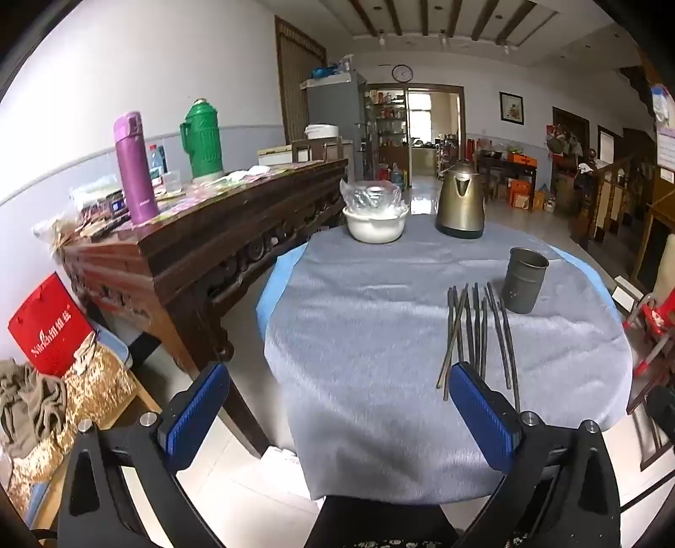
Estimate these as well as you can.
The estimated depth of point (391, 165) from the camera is 164.1 in.
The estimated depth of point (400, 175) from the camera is 156.5 in.
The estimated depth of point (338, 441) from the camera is 10.5 in.
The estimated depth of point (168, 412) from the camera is 2.7 in.
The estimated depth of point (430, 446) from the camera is 9.0 in.
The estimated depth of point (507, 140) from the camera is 129.0 in.
